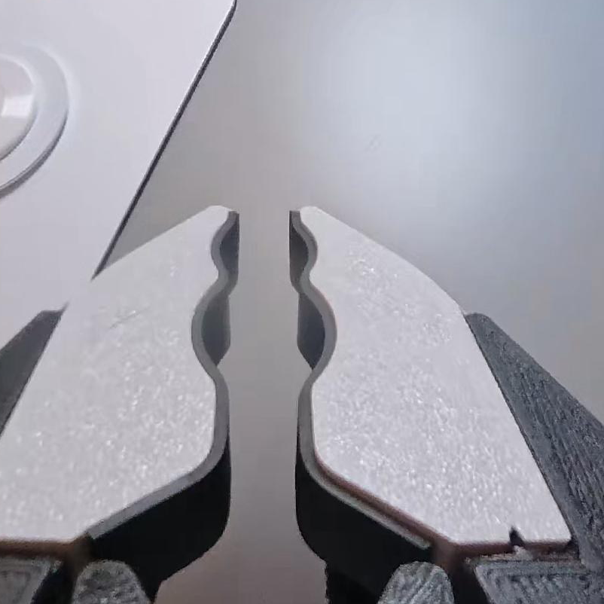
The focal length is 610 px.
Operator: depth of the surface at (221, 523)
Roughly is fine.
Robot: 0.08 m.
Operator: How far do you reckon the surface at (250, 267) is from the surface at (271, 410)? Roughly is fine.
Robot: 0.05 m.
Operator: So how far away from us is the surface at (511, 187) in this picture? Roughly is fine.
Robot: 0.21 m.
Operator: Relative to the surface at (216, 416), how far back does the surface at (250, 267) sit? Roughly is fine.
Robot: 0.13 m.
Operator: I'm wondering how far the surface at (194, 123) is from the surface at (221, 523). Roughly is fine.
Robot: 0.19 m.
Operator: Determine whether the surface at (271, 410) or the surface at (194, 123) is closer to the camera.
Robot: The surface at (271, 410).
